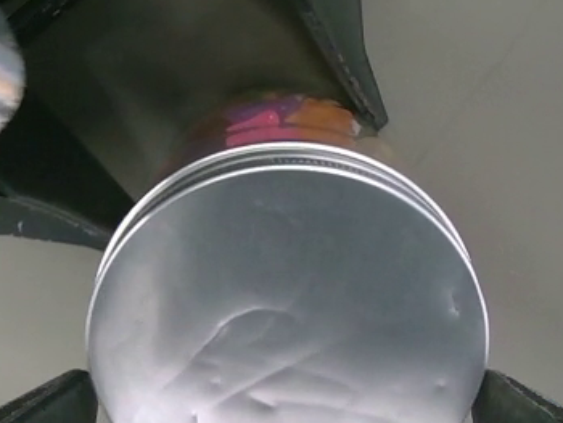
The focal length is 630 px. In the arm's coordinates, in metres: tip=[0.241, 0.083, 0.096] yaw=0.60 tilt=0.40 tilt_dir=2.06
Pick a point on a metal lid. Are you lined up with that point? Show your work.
Metal lid: pixel (288, 320)
Where the gripper would land: (281, 386)
Gap right in the picture ≈ 0.000 m
Gap up in the picture ≈ 0.025 m
Picture right, in the arm's axes = (cos(yaw), sin(yaw)) = (cos(0.60), sin(0.60)) = (0.825, 0.565)
Picture up, in the arm's axes = (-sin(yaw), cos(yaw)) = (-0.565, 0.825)
Move = gap right × picture right + gap up × picture up = 0.000 × (0.825, 0.565) + 0.025 × (-0.565, 0.825) = (-0.014, 0.021) m
Target = tip + move = (0.241, 0.083) + (-0.014, 0.021) = (0.227, 0.104) m
Distance to move = √((-0.014)² + 0.021²) = 0.025 m
Lined up (within 0.02 m)? 0.025 ≥ 0.02, so no
